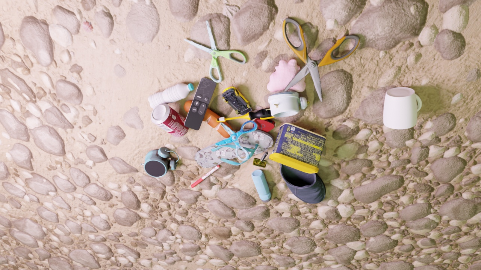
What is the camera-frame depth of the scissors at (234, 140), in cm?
99.3
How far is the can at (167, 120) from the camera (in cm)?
98.7
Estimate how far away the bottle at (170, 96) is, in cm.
97.0
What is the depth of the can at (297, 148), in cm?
98.4
